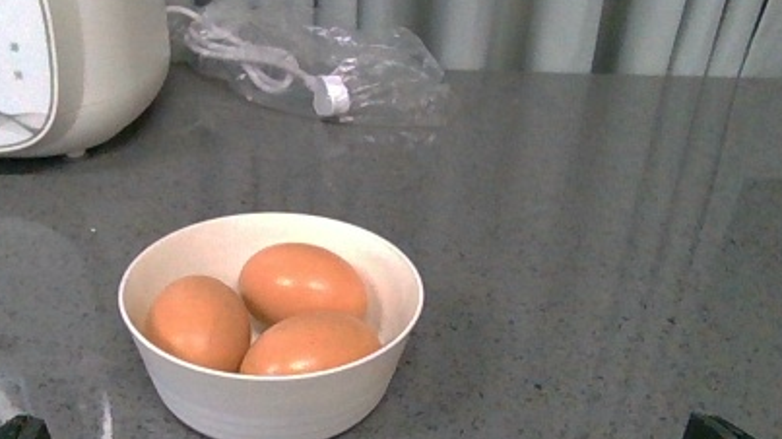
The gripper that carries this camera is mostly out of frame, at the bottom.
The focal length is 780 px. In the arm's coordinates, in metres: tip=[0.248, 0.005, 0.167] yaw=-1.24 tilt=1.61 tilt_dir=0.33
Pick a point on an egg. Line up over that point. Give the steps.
Egg: at (196, 317)
Where the gripper would land: below the image
Gap right in the image ~ -0.044 m
Gap up in the image ~ 0.173 m
Image right, in the arm's axes = (cos(yaw), sin(yaw)) = (cos(-1.24), sin(-1.24)) = (0.325, -0.946)
Image up, in the arm's axes = (-sin(yaw), cos(yaw)) = (0.946, 0.325)
Move = gap right * image right + gap up * image up = -0.044 * (0.325, -0.946) + 0.173 * (0.946, 0.325) = (0.149, 0.098) m
Goal = tip + move = (0.248, 0.005) + (0.149, 0.098) = (0.397, 0.103) m
Length of the move = sqrt(0.149**2 + 0.098**2) = 0.178 m
Already lined up (within 0.02 m)? 0.178 >= 0.02, so no
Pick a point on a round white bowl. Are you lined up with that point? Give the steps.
Round white bowl: at (249, 410)
Where the gripper would land: below the image
Gap right in the image ~ -0.023 m
Gap up in the image ~ 0.138 m
Image right, in the arm's axes = (cos(yaw), sin(yaw)) = (cos(-1.24), sin(-1.24)) = (0.325, -0.946)
Image up, in the arm's axes = (-sin(yaw), cos(yaw)) = (0.946, 0.325)
Move = gap right * image right + gap up * image up = -0.023 * (0.325, -0.946) + 0.138 * (0.946, 0.325) = (0.123, 0.067) m
Goal = tip + move = (0.248, 0.005) + (0.123, 0.067) = (0.371, 0.072) m
Length of the move = sqrt(0.123**2 + 0.067**2) = 0.140 m
Lined up (within 0.02 m)? 0.140 >= 0.02, so no
